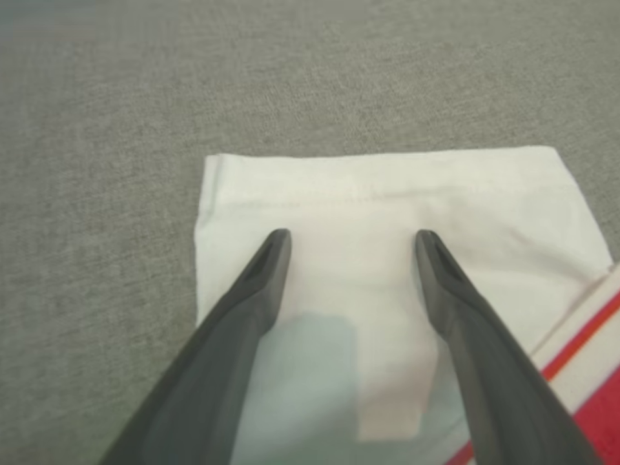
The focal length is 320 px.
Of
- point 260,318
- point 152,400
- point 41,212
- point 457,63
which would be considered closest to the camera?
point 152,400

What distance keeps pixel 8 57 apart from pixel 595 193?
242mm

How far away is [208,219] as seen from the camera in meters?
0.10

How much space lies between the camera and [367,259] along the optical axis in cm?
9.8

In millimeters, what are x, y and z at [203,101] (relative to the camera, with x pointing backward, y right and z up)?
(-122, -40, 50)

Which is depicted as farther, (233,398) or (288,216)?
(288,216)

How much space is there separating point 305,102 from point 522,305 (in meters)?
0.10

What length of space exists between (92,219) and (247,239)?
0.156 feet

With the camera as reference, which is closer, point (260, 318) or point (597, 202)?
point (260, 318)

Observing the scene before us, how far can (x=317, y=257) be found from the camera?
9.8cm

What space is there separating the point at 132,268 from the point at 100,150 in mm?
46

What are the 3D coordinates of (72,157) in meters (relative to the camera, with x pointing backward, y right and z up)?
(-0.111, -0.079, 0.025)

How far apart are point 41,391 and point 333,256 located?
0.275 ft

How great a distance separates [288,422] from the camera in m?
0.08

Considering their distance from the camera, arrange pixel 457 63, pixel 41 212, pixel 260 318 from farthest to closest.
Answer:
1. pixel 457 63
2. pixel 41 212
3. pixel 260 318

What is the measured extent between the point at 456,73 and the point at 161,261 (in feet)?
0.46

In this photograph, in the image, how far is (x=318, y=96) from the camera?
0.409 ft

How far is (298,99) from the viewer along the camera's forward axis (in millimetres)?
124

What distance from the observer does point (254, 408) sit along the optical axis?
0.274ft

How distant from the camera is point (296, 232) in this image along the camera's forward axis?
4.01 inches

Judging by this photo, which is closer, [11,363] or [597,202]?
[11,363]

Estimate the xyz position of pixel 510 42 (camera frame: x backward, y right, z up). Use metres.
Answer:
(-0.144, 0.101, 0.096)

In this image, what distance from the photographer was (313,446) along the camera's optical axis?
0.08m
